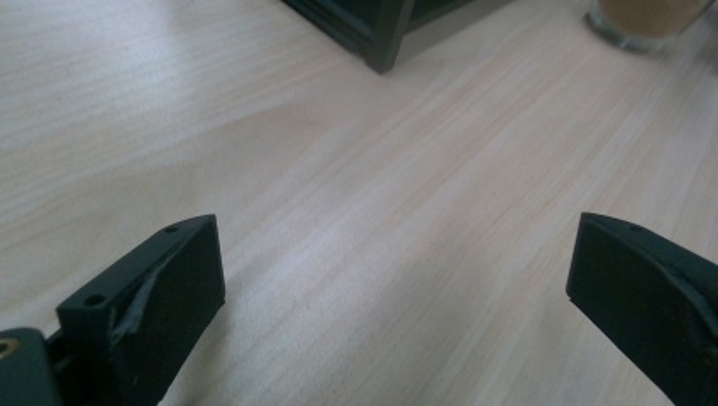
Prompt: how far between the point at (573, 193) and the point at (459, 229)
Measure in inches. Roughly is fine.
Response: 3 inches

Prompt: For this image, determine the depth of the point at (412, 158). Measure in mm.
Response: 171 millimeters

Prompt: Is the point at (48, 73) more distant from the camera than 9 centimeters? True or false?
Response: True

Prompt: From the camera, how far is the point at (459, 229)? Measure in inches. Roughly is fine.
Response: 6 inches

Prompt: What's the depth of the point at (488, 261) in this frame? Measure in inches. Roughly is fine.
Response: 6 inches

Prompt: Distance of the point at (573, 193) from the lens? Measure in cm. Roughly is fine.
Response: 18 centimeters

